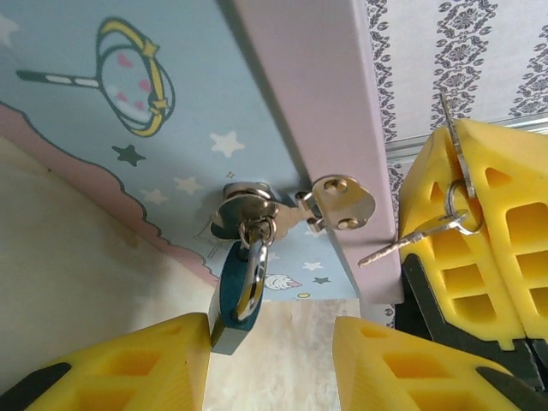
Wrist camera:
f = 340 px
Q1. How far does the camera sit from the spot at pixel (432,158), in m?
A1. 0.094 metres

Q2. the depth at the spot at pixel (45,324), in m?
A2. 0.073 metres

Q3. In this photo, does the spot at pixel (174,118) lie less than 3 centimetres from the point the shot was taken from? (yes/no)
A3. No

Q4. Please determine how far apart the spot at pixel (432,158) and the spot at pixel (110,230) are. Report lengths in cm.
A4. 9.2 centimetres

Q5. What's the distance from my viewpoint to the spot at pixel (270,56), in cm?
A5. 4.7 centimetres

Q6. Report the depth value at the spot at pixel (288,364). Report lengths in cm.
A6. 21.2 centimetres

